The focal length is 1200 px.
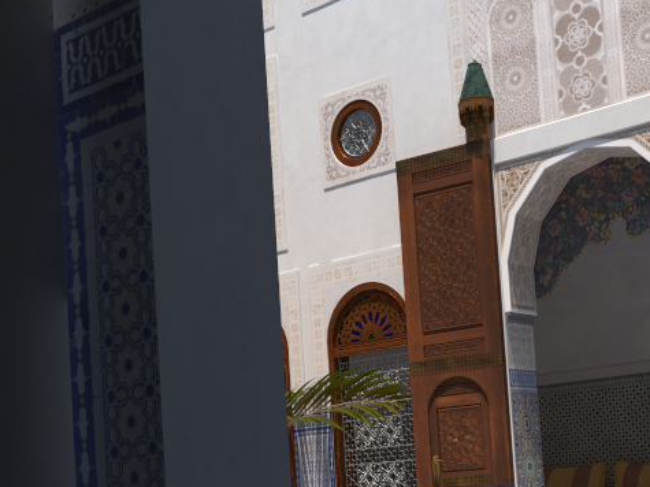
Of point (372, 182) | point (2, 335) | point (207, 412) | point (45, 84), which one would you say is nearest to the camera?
point (207, 412)

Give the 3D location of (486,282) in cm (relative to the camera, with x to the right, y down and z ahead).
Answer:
(86, 21, 639)

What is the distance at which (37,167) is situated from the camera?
1.31m

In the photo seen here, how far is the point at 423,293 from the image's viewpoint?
21.7 feet

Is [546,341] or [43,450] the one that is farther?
[546,341]

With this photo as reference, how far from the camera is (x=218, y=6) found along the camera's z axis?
1.10 metres

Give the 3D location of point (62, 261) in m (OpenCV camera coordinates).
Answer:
(-0.28, 0.02, 1.30)

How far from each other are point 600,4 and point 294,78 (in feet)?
6.82

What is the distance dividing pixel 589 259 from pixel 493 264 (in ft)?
8.23

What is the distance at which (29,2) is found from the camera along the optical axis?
1.34 metres

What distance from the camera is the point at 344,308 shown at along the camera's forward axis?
713 centimetres

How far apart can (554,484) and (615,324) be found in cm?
121

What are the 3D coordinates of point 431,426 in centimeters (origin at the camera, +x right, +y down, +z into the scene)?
(58, 99, 647)

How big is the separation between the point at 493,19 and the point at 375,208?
1.22 m

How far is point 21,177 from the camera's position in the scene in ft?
4.22

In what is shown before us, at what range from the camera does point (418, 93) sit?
6947 millimetres

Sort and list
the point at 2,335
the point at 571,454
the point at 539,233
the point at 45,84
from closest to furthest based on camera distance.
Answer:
the point at 2,335, the point at 45,84, the point at 539,233, the point at 571,454

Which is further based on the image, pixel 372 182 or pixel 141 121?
pixel 372 182

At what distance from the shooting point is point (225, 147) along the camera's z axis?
3.52 feet

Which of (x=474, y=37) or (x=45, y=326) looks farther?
(x=474, y=37)

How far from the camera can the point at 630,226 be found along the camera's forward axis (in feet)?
20.6

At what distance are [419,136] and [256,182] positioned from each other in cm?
586

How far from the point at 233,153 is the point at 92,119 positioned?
280mm
